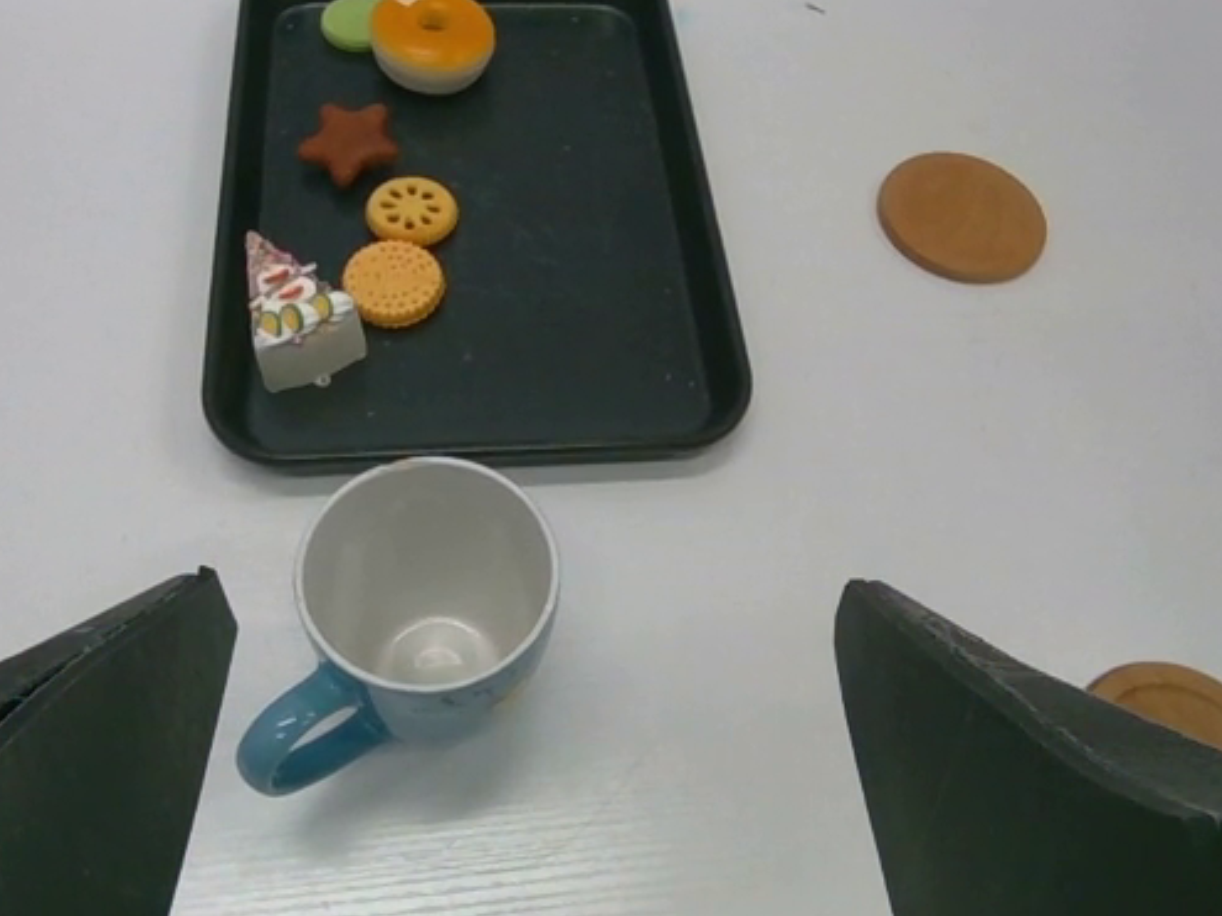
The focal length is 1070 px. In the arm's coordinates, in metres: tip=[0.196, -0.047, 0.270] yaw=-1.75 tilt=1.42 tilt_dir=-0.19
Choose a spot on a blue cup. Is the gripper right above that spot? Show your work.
Blue cup: at (428, 571)
Where the gripper would land: (508, 905)
Offset right in the image ≈ -0.035 m
Offset up in the image ≈ 0.109 m
Image right, in the arm's axes = (cos(yaw), sin(yaw)) = (cos(-1.75), sin(-1.75)) = (-0.178, -0.984)
Image up, in the arm's axes = (-sin(yaw), cos(yaw)) = (0.984, -0.178)
Move = offset right × image right + offset up × image up = -0.035 × (-0.178, -0.984) + 0.109 × (0.984, -0.178) = (0.113, 0.015) m
Goal = tip + move = (0.196, -0.047) + (0.113, 0.015) = (0.309, -0.032) m
Distance to move = √(0.113² + 0.015²) = 0.114 m
Lined up (within 0.02 m)? 0.114 ≥ 0.02, so no
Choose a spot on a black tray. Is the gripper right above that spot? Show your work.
Black tray: at (573, 361)
Where the gripper would land: (508, 905)
Offset right in the image ≈ 0.021 m
Offset up in the image ≈ 0.242 m
Image right, in the arm's axes = (cos(yaw), sin(yaw)) = (cos(-1.75), sin(-1.75)) = (-0.178, -0.984)
Image up, in the arm's axes = (-sin(yaw), cos(yaw)) = (0.984, -0.178)
Move = offset right × image right + offset up × image up = 0.021 × (-0.178, -0.984) + 0.242 × (0.984, -0.178) = (0.234, -0.064) m
Goal = tip + move = (0.196, -0.047) + (0.234, -0.064) = (0.430, -0.111) m
Distance to move = √(0.234² + (-0.064)²) = 0.243 m
Lined up (within 0.02 m)? 0.243 ≥ 0.02, so no
